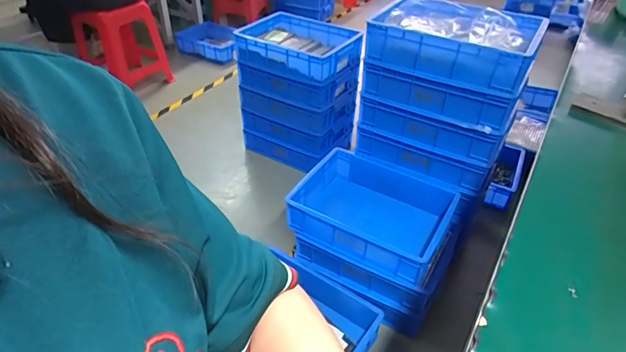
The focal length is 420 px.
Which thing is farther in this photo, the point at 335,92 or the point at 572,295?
the point at 335,92

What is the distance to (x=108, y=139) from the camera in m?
0.20

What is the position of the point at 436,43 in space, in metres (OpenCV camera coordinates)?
(0.300, -0.322, 1.025)

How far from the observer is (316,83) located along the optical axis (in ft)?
4.84

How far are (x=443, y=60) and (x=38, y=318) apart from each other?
3.363ft

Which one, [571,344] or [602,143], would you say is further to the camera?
[602,143]

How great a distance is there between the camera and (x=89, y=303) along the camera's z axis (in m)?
0.18

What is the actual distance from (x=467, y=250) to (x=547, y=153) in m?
0.89

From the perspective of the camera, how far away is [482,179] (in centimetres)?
114.5

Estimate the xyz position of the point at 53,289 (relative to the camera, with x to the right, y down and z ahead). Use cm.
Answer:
(-10.6, 4.7, 17.3)

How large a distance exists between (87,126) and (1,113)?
1.36 inches

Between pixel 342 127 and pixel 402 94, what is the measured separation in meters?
0.59

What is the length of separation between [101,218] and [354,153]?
115.2 cm

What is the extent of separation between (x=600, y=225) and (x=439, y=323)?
846 millimetres

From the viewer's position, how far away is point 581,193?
532mm

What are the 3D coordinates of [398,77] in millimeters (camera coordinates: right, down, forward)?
(228, -262, 1123)

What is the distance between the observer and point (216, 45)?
2.41 metres

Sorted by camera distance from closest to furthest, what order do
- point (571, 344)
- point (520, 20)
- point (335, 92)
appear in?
point (571, 344)
point (520, 20)
point (335, 92)

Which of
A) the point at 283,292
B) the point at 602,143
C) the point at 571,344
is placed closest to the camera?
the point at 283,292

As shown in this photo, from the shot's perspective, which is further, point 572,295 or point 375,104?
point 375,104

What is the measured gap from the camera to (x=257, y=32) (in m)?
1.73

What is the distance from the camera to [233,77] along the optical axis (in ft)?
7.45

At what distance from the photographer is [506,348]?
36.5cm
